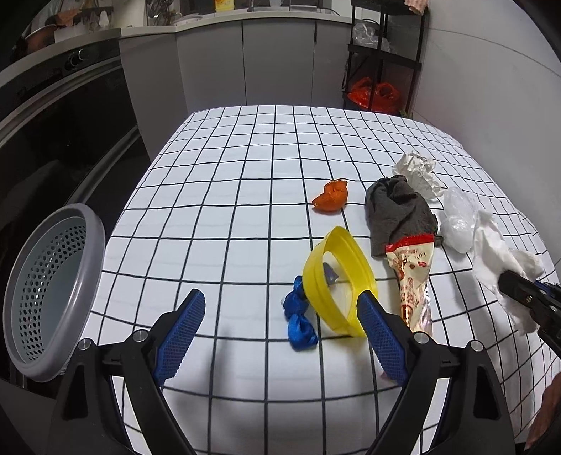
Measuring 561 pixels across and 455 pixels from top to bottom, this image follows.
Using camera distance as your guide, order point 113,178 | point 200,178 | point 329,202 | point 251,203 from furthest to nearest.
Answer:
point 113,178
point 200,178
point 251,203
point 329,202

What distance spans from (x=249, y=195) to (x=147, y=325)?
0.577 ft

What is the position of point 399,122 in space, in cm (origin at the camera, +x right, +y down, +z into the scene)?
(28.8, -25.9, 43.0)

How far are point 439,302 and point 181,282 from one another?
23.8 centimetres

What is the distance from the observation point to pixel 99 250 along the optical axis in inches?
7.04

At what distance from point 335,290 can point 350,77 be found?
1151 millimetres

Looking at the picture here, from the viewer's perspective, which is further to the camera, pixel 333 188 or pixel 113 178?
pixel 113 178

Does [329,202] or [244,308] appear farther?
[329,202]

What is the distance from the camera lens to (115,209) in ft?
1.83

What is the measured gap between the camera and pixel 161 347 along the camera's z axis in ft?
0.21

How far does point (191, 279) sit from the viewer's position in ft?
0.58

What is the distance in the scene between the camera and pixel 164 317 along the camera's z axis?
0.08m

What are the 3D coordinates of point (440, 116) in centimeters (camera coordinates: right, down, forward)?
(56.9, -40.4, 54.7)

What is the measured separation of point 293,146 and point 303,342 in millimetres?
282

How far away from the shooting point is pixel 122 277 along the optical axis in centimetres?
17.3

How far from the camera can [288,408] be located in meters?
0.11

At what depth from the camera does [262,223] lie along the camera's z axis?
8.66 inches

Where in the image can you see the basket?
(53,291)
